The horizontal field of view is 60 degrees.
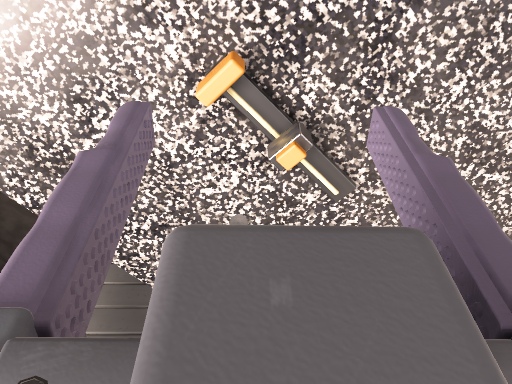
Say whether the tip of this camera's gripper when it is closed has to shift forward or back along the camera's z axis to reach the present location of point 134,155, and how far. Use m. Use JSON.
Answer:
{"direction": "back", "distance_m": 0.029}

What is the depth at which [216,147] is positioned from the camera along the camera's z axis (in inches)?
16.36

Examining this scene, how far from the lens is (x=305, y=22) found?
1.159ft

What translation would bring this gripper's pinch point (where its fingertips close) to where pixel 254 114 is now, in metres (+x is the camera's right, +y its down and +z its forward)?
(-0.004, -0.042, 0.216)

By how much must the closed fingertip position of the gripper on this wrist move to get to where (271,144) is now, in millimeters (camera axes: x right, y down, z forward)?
(12, -17, 230)

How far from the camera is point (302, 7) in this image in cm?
34.7

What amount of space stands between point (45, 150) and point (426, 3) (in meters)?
0.354

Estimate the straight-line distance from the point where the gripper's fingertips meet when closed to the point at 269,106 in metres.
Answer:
0.221

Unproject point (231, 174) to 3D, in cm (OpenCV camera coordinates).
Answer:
(-2.4, -1.7, 43.3)

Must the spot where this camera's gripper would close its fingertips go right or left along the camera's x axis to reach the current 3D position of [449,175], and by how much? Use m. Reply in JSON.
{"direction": "right", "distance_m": 0.051}

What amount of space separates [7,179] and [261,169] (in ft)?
0.812

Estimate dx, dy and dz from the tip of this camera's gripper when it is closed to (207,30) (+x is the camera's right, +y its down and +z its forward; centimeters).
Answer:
(-4.1, -10.4, 18.9)

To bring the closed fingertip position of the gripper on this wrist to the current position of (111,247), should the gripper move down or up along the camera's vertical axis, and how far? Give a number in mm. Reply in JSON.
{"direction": "down", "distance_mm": 40}

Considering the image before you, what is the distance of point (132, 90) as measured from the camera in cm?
38.2

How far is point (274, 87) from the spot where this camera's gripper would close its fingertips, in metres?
0.227

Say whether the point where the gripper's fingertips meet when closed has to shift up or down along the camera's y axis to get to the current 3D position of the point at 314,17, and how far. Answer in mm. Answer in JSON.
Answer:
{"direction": "up", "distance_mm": 113}

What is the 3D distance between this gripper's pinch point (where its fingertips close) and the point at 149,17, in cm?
23.1

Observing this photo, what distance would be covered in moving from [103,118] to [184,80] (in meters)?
0.083

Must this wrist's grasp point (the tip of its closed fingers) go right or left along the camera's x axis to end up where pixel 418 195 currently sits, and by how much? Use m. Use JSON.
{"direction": "right", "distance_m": 0.042}

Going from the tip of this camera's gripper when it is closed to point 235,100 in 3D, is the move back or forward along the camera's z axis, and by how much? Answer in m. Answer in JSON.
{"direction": "forward", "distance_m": 0.212}
